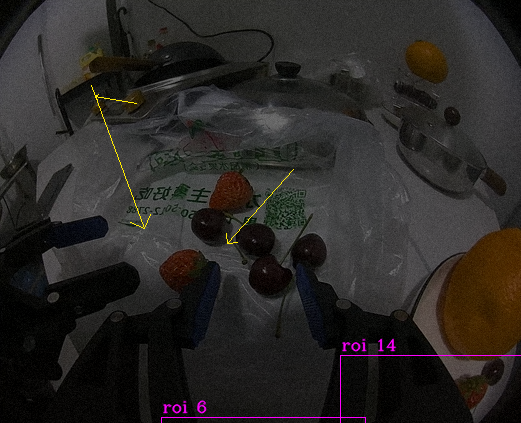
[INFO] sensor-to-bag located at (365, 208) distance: 10.2 cm.
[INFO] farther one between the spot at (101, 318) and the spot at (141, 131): The spot at (141, 131).
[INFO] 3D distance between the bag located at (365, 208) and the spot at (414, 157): 19.7 cm.
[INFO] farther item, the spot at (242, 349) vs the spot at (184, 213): The spot at (184, 213).
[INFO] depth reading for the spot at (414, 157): 20.3 cm.
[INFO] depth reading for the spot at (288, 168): 20.1 cm.
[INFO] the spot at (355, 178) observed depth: 11.5 cm.
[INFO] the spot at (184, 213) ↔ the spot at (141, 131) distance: 11.3 cm.
